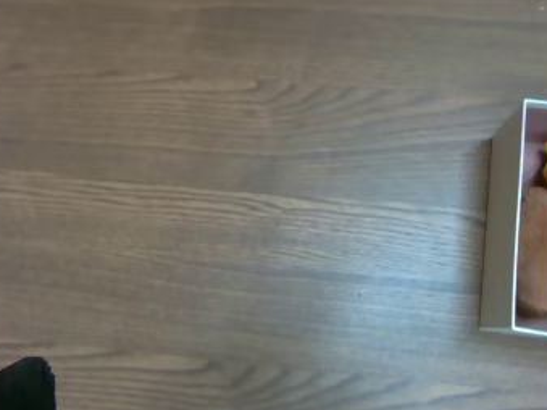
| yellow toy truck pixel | no yellow toy truck in view |
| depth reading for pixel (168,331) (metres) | 0.501 |
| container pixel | (501,238) |
